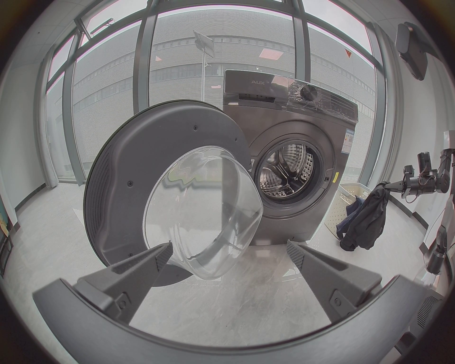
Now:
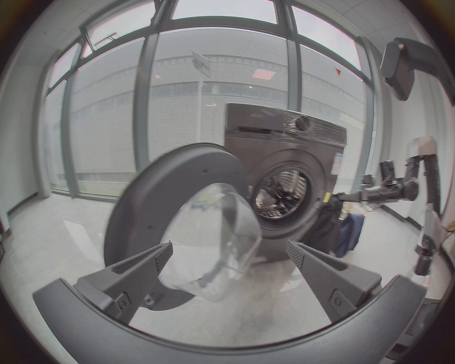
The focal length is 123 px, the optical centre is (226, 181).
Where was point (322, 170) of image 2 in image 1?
[331, 146]
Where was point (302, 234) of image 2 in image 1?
[308, 217]
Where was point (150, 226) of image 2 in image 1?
[130, 183]
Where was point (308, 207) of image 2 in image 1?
[316, 187]
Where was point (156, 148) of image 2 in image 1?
hidden
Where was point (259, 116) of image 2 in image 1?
[261, 84]
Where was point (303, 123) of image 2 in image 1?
[309, 92]
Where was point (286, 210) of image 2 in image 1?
[292, 191]
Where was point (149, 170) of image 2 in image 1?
[133, 122]
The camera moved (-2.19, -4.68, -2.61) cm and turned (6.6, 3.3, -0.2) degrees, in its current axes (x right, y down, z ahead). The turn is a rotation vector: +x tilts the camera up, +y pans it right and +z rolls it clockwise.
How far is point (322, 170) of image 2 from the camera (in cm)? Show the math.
In image 1: (331, 146)
Lens distortion: too large to triangulate
Estimated depth ~ 47.8 cm
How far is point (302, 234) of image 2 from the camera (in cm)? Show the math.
In image 1: (308, 217)
Lens distortion: too large to triangulate
Estimated depth ~ 60.1 cm
